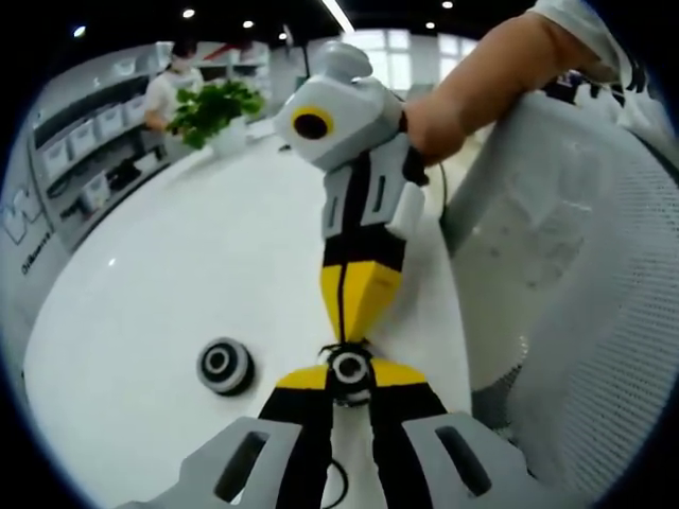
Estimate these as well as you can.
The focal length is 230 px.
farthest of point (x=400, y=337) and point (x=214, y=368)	Point (x=400, y=337).
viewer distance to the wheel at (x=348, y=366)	12.4 cm.
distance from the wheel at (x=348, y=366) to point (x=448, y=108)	21.5 cm.
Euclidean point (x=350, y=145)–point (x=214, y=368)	17.7 cm.
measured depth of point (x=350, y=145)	14.0 cm.
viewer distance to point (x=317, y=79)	10.1 cm.
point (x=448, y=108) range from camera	14.8 cm.
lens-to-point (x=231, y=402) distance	12.0 cm.
